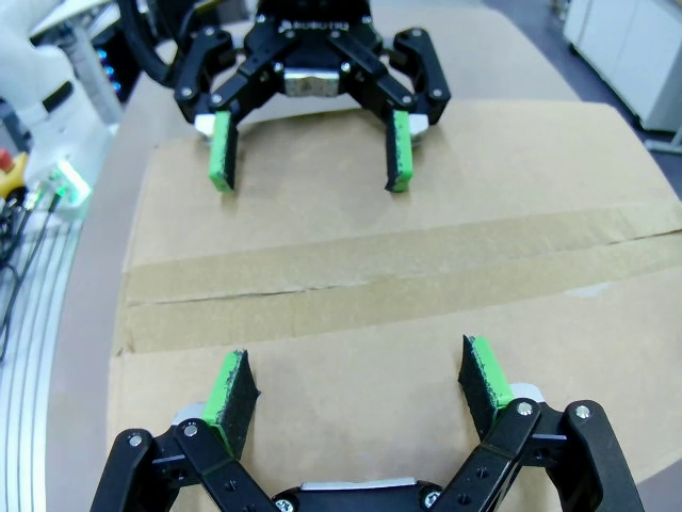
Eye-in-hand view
Input: What's the depth to point (240, 331) (millimetres)?
Output: 179
Input: Distance of point (557, 452) relative to point (59, 187) (millimetres)?
Output: 759
Input: How far away does point (519, 433) sit from the point where this was shot (millimetres)?
Output: 93
Input: What distance separates point (557, 452) from the camera (millimetres)?
Output: 96
Input: What distance is point (63, 133) from the camera at (millimetres)?
Output: 500
Input: From point (13, 252), how far is point (20, 178) (millimetres)?
Output: 173
